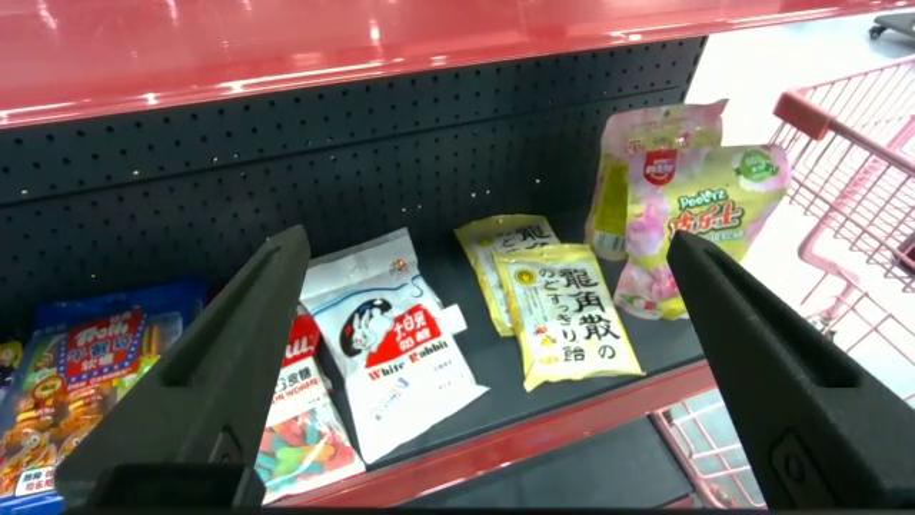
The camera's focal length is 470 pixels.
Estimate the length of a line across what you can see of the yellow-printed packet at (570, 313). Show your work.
Actual size: about 12.5 cm
Endpoints: (513, 327), (612, 304)
Size in pixels = sqrt((612 - 513)^2 + (327 - 304)^2) = 102 px
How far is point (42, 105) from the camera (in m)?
0.139
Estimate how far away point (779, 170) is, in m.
0.487
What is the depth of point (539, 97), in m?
0.583
